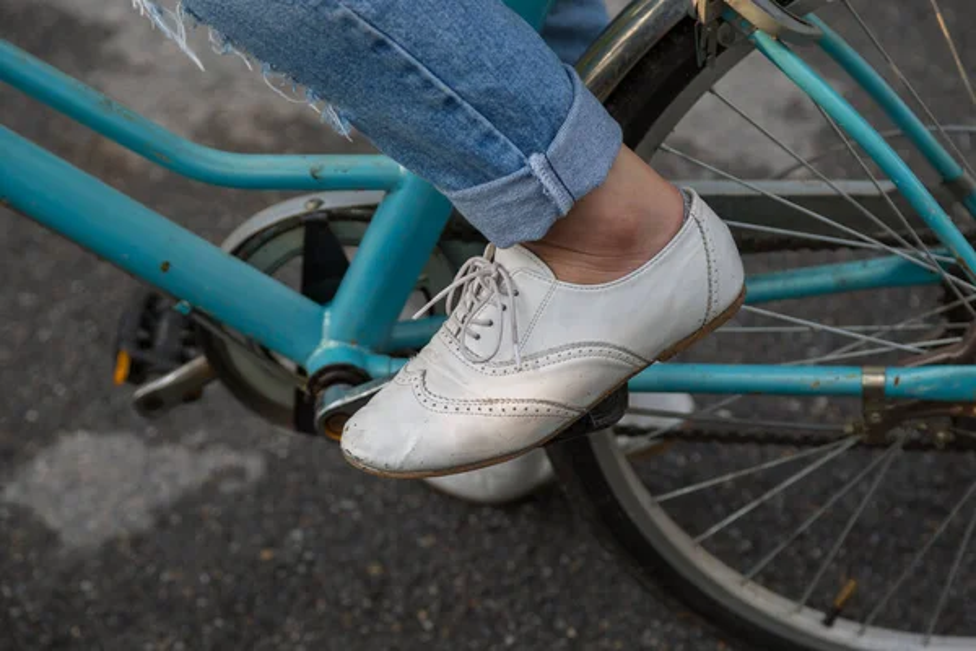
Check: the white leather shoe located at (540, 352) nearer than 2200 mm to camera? yes
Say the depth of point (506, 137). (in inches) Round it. 39 in
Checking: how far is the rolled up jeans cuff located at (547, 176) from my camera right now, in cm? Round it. 100 cm
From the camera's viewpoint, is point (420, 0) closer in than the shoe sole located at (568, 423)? yes
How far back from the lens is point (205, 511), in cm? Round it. 158 cm
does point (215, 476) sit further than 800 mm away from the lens yes
